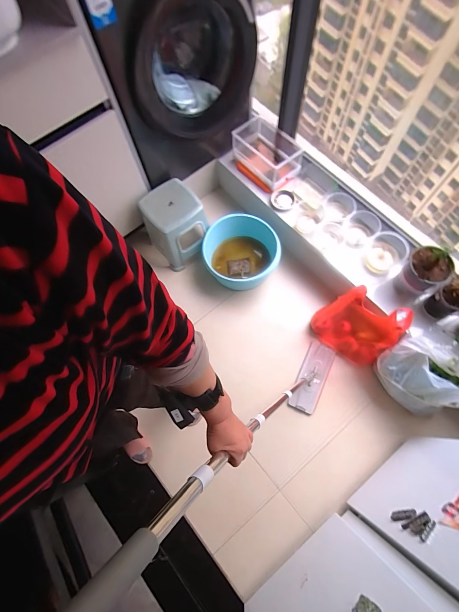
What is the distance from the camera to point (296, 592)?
0.916 meters

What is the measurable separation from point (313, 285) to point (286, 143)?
0.757 meters

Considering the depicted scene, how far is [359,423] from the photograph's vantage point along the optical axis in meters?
1.249

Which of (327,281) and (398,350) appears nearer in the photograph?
(398,350)

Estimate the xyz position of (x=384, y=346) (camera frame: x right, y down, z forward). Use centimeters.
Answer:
(67.5, 18.2, 122.2)

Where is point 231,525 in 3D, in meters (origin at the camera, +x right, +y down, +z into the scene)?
(0.009, 0.890, 1.066)

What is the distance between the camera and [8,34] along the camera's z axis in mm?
813

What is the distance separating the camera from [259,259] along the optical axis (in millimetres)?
1571

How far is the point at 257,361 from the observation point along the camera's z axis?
4.646 ft

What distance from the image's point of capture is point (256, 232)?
1.520 m

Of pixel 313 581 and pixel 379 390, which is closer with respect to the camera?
pixel 313 581

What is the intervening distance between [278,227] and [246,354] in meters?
0.694

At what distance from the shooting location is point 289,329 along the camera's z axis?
147.1cm

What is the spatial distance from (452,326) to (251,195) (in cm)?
115.8

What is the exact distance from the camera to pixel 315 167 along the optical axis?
1517 millimetres

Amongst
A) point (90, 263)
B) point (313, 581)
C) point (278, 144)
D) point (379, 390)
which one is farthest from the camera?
point (278, 144)

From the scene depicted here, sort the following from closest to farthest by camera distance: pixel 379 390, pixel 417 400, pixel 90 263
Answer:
1. pixel 90 263
2. pixel 417 400
3. pixel 379 390

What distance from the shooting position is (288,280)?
1586 mm

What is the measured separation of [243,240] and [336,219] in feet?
1.575

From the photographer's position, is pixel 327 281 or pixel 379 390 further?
pixel 327 281

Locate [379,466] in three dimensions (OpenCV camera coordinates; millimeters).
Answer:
(624, 672, 1115)

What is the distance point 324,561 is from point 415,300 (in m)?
1.123

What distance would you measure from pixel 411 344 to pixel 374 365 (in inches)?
10.15
